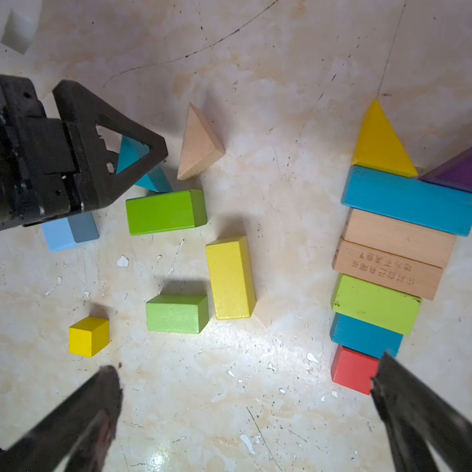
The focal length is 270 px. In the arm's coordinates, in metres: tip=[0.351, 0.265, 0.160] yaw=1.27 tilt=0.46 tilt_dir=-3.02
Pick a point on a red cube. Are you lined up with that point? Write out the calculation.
Red cube: pixel (353, 367)
Spot straight below the gripper: (282, 281)
Gap right in the picture ≈ 0.060 m
Gap up in the picture ≈ -0.061 m
Picture right, in the arm's axes = (cos(yaw), sin(yaw)) = (cos(1.27), sin(1.27)) = (0.296, 0.955)
Picture up, in the arm's axes = (-sin(yaw), cos(yaw)) = (-0.955, 0.296)
Move = gap right · picture right + gap up · picture up = 0.060 · (0.296, 0.955) + (-0.061) · (-0.955, 0.296) = (0.076, 0.039) m
New position = tip + move = (0.351, 0.265) + (0.076, 0.039) = (0.427, 0.304) m
Distance to move = √(0.076² + 0.039²) = 0.085 m
Lined up (within 0.02 m)? 0.085 ≥ 0.02, so no
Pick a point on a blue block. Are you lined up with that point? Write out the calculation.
Blue block: pixel (436, 207)
Spot straight below the gripper: (282, 281)
Gap right in the picture ≈ 0.114 m
Gap up in the picture ≈ 0.061 m
Picture right, in the arm's axes = (cos(yaw), sin(yaw)) = (cos(1.27), sin(1.27)) = (0.296, 0.955)
Picture up, in the arm's axes = (-sin(yaw), cos(yaw)) = (-0.955, 0.296)
Move = gap right · picture right + gap up · picture up = 0.114 · (0.296, 0.955) + 0.061 · (-0.955, 0.296) = (-0.025, 0.127) m
New position = tip + move = (0.351, 0.265) + (-0.025, 0.127) = (0.326, 0.392) m
Distance to move = √((-0.025)² + 0.127²) = 0.129 m
Lined up (within 0.02 m)? 0.129 ≥ 0.02, so no
